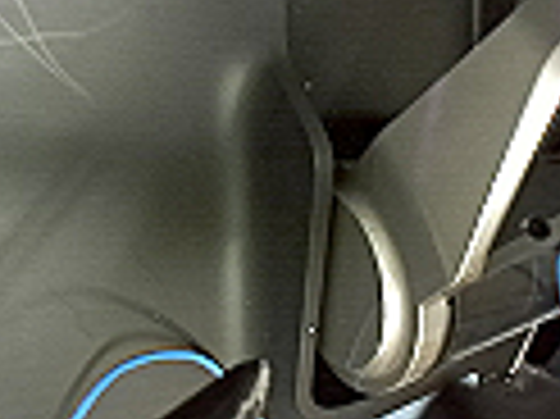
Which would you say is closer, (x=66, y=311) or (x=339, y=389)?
(x=66, y=311)

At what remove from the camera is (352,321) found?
0.674ft

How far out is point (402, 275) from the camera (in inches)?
6.86

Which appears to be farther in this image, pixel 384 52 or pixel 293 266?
pixel 384 52

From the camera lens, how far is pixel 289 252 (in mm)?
213

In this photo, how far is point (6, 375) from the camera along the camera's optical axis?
191mm

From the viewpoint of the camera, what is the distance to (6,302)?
7.31 inches

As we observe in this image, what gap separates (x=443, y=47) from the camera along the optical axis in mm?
300

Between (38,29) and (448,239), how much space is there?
183 millimetres

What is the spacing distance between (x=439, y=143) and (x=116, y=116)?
14.1cm

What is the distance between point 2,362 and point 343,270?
16.0 cm

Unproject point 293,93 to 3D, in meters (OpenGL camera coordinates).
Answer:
(0.007, 0.057, -0.203)

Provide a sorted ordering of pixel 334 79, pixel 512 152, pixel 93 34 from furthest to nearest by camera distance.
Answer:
1. pixel 334 79
2. pixel 93 34
3. pixel 512 152

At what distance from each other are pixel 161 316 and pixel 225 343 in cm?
4.2

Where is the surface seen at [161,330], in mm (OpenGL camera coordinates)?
(-62, -64, -220)

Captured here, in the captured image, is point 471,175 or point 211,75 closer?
point 471,175

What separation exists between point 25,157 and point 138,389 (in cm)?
12.8

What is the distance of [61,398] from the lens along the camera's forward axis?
0.20 meters

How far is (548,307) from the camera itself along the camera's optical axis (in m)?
0.22

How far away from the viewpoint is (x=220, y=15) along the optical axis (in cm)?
19.9

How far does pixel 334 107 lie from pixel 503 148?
0.14m

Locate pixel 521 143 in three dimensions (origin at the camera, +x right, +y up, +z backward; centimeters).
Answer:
(8.5, 2.3, -13.7)

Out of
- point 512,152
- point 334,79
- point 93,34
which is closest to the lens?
point 512,152
